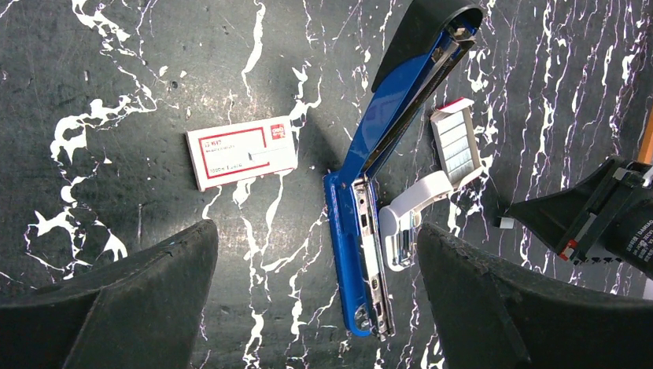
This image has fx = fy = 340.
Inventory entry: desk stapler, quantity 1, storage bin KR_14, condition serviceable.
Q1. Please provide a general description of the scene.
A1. An open blue and black stapler rests on a dark surface covered with white, marble-like streaks. A white carton with red printing lies to its left, and an opened white container lies to its right. Dark gripper fingers extend into the view from the bottom, and another black mechanism enters from the right.

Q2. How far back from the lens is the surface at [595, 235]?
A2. 11.3 in

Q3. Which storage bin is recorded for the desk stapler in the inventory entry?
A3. KR_14

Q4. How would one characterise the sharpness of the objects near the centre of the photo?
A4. Reasonably sharp

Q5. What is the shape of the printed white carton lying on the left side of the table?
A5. Rectangular

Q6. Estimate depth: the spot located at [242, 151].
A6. 8.8 in

